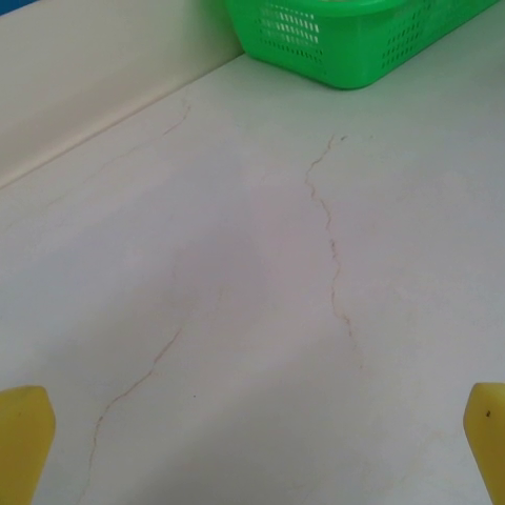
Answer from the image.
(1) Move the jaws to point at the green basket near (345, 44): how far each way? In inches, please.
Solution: 3.3 in right, 3.2 in up
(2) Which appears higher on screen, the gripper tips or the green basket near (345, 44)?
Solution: the green basket near (345, 44)
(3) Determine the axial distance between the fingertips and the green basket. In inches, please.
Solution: 13.9 in
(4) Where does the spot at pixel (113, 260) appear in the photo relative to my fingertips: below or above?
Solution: above
